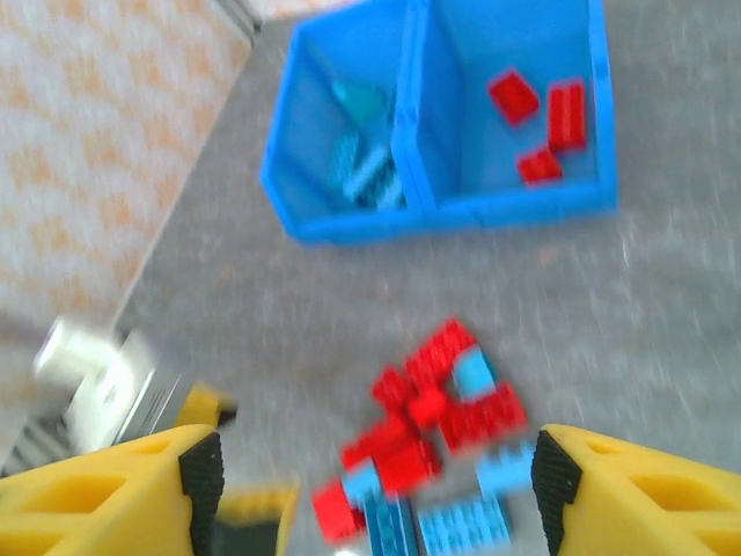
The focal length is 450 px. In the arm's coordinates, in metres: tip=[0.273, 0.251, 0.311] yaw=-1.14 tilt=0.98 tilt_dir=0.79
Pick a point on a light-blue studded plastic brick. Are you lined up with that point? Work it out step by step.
Light-blue studded plastic brick: at (464, 526)
Where the gripper would land if it went straight down: (561, 472)
Error right in the image ≈ -0.070 m
Error up in the image ≈ -0.036 m
Image right, in the arm's axes = (cos(yaw), sin(yaw)) = (cos(-1.14), sin(-1.14)) = (0.418, -0.909)
Image up, in the arm's axes = (-sin(yaw), cos(yaw)) = (0.909, 0.418)
Move = error right × image right + error up × image up = -0.070 × (0.418, -0.909) + (-0.036) × (0.909, 0.418) = (-0.062, 0.049) m
Goal = tip + move = (0.273, 0.251) + (-0.062, 0.049) = (0.211, 0.300) m
Distance to move = √((-0.062)² + 0.049²) = 0.079 m
Lined up (within 0.02 m)? 0.079 ≥ 0.02, so no
